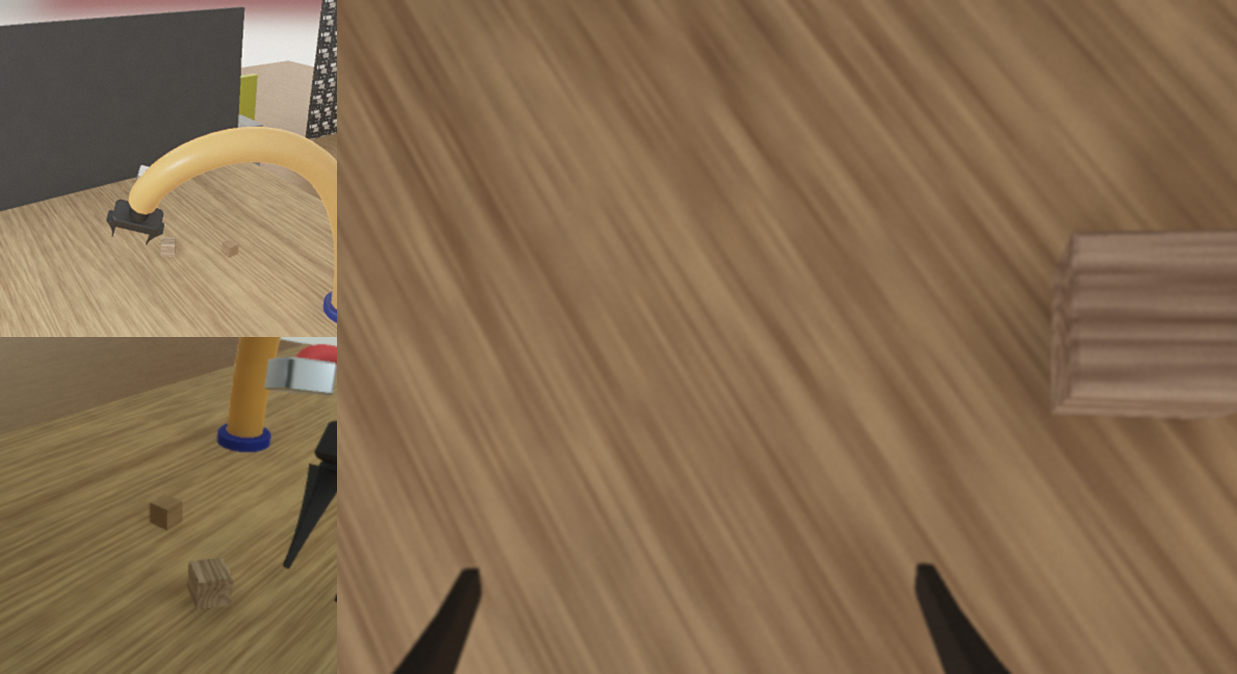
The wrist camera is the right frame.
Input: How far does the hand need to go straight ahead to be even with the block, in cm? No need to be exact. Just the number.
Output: 4
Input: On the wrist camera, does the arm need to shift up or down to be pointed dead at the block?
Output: up
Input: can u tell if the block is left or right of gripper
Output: right
